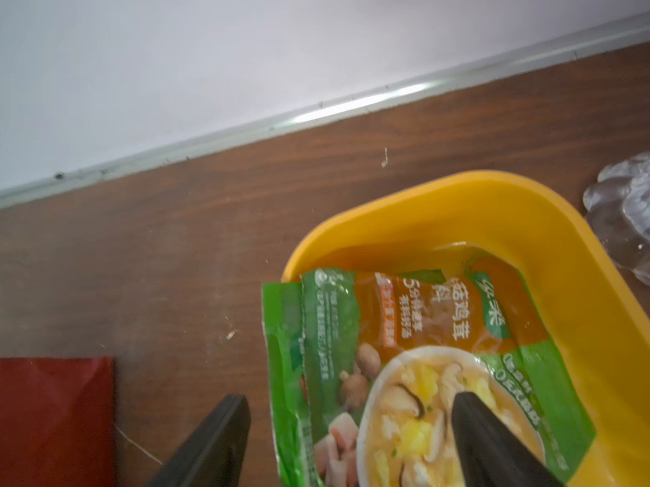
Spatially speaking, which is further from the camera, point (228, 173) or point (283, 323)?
point (228, 173)

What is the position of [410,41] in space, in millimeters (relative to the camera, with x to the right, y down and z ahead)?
(82, -182, 260)

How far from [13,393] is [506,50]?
0.476 metres

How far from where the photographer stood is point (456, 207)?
167 mm

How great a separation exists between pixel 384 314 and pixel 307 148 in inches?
7.96

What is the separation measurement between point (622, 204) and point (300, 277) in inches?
8.39

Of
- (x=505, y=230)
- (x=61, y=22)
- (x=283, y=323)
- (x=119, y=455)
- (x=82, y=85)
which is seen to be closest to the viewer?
(x=283, y=323)

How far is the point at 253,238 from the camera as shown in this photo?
0.862 feet

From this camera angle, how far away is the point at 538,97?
0.770ft

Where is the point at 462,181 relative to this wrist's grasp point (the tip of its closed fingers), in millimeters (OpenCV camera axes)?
(73, -83, 56)

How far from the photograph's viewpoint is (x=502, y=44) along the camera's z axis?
0.260 meters

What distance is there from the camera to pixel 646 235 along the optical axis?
0.530ft

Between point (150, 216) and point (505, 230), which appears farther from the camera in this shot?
point (150, 216)

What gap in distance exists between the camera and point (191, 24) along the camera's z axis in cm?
24.5

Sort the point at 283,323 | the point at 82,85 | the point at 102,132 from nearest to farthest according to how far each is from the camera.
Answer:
the point at 283,323, the point at 82,85, the point at 102,132

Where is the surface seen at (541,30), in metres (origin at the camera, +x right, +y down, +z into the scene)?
(0.205, -0.189, 0.250)

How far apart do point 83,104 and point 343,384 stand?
396 millimetres

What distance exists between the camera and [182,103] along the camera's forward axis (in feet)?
1.034

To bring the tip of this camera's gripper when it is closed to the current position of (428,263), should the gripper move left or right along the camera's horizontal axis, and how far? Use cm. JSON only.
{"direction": "right", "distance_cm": 7.2}

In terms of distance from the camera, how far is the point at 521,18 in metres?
0.244

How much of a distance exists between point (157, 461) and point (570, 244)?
30.2 centimetres

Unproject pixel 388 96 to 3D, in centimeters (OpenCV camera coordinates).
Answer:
(6.7, -14.2, 28.1)

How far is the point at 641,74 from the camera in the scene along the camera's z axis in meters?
0.216

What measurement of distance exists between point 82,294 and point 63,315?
2.5 centimetres

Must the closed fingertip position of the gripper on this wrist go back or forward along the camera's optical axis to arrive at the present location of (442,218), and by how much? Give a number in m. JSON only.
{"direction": "forward", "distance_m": 0.079}

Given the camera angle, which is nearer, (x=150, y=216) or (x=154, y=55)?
(x=154, y=55)

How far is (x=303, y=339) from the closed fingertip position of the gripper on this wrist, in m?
0.041
